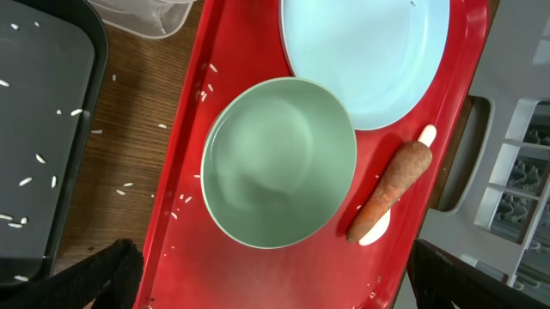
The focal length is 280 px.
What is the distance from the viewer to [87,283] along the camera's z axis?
0.069 m

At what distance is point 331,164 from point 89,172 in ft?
0.572

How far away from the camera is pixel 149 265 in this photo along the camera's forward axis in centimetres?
20.9

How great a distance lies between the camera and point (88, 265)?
72mm

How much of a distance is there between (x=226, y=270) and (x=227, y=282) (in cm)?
1.3

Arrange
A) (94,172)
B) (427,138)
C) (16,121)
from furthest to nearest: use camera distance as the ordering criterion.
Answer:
(427,138)
(94,172)
(16,121)

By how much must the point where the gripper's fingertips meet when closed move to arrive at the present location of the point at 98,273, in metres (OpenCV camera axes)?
(-0.046, -0.002, -0.022)

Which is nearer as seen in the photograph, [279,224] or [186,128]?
[186,128]

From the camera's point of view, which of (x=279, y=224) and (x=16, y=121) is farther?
(x=279, y=224)

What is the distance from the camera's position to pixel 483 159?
32.3 centimetres

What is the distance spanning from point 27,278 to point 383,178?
0.300 metres

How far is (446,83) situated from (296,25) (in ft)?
0.680

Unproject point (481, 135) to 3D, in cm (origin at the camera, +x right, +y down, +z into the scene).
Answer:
(25.0, -2.5, 33.5)

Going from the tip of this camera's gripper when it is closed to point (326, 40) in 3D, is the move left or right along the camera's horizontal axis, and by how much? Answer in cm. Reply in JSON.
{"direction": "right", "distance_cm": 4.4}

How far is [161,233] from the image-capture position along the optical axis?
207 mm

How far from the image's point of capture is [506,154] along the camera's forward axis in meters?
0.308

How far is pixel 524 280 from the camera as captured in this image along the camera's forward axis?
287 millimetres

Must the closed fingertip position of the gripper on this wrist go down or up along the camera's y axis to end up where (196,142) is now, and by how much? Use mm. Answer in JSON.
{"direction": "up", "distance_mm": 44}

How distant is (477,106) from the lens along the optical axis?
348 millimetres

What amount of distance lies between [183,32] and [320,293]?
0.283m

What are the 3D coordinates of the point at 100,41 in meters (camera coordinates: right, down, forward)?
(-0.098, -0.064, 0.155)

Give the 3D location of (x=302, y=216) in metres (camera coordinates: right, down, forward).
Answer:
(0.022, 0.049, 0.225)

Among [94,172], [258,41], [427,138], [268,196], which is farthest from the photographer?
[427,138]

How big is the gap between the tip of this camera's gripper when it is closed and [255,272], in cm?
17.9

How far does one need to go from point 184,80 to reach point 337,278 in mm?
259

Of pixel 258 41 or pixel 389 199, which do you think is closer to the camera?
pixel 258 41

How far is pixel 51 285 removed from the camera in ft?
0.205
